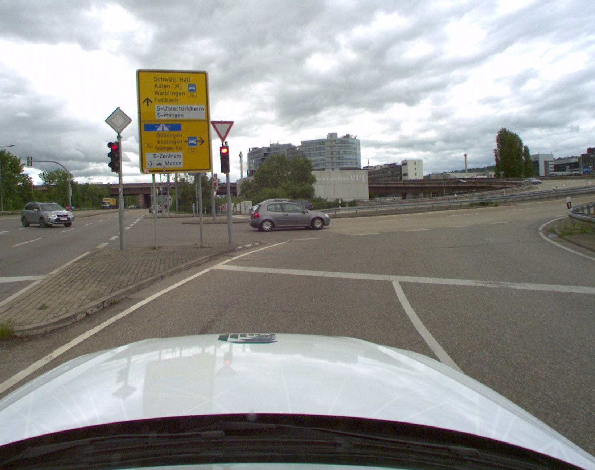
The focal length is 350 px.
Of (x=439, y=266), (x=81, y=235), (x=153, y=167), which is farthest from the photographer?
(x=81, y=235)

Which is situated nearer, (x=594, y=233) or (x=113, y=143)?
(x=113, y=143)

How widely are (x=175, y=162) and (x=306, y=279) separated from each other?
6.13 meters

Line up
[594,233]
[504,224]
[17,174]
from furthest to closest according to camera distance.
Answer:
1. [17,174]
2. [504,224]
3. [594,233]

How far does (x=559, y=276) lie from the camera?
7512 millimetres

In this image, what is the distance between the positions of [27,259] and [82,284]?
4994 millimetres

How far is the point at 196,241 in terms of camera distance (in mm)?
13748

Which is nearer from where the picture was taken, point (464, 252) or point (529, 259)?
point (529, 259)

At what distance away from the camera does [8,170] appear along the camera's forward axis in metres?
50.9

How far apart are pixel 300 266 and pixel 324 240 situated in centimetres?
543

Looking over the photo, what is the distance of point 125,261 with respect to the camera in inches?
314

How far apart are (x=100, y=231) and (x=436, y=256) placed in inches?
664

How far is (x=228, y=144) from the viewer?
37.5ft

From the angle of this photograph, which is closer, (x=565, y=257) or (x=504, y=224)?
(x=565, y=257)

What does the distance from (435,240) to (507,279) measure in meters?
6.01

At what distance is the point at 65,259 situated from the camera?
351 inches

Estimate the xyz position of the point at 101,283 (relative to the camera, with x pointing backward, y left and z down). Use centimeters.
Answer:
(-572, 339, 85)

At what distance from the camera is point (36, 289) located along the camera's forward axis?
5.34 meters

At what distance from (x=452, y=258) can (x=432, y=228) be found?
28.4ft

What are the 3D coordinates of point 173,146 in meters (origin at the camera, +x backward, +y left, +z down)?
(-10.46, 3.96, -2.76)

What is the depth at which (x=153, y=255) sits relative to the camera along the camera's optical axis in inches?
350

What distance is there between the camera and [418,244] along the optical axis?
12011 mm

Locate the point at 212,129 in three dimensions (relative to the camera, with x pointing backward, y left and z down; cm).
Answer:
(-1124, 287, -349)
